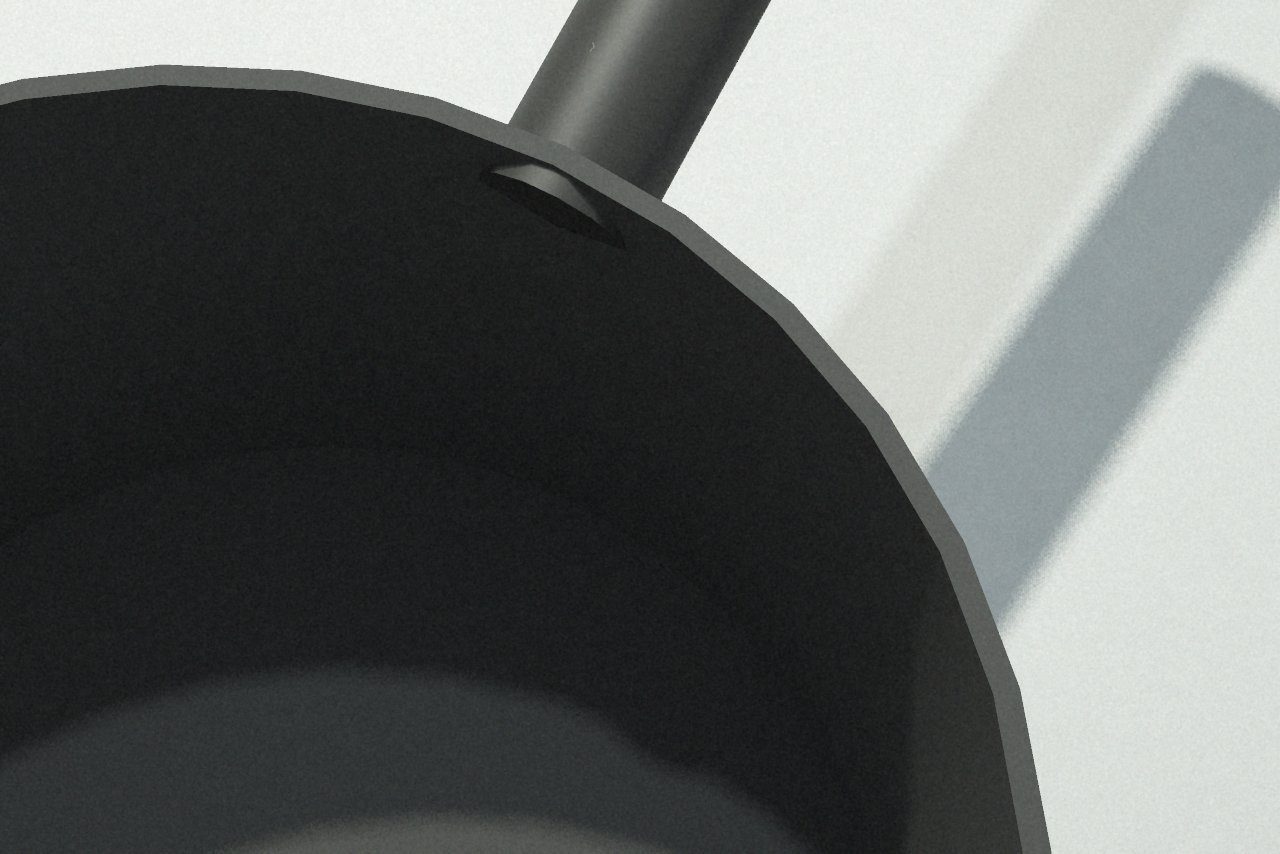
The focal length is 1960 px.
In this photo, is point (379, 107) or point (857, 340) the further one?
point (857, 340)

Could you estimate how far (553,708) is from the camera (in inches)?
12.79

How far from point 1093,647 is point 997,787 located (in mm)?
124

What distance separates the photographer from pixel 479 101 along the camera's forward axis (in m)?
0.375

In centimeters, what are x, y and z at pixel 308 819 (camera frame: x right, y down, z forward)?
(-5.4, 6.4, 31.8)

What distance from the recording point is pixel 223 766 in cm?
32.2

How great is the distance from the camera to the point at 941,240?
36.2 cm

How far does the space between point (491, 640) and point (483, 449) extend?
0.106 feet

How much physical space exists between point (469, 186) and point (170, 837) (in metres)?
0.130

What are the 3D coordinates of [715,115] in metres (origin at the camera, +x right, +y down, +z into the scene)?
(0.014, -0.059, 0.373)

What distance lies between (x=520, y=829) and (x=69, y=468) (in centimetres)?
9.7

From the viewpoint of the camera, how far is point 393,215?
0.870 feet

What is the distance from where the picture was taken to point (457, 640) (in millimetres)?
330

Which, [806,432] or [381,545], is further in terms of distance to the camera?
[381,545]

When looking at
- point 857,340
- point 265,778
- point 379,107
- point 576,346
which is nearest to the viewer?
point 379,107

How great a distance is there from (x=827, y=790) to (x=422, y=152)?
0.131 metres

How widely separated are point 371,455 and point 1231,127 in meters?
0.172

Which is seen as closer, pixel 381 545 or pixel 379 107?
pixel 379 107

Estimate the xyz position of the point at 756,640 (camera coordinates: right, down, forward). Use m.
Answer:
(0.019, 0.035, 0.324)

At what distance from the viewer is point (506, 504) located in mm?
339

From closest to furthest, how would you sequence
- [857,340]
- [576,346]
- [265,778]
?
1. [576,346]
2. [265,778]
3. [857,340]

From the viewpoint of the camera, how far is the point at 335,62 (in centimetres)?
37.9

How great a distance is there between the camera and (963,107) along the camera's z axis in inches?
14.69
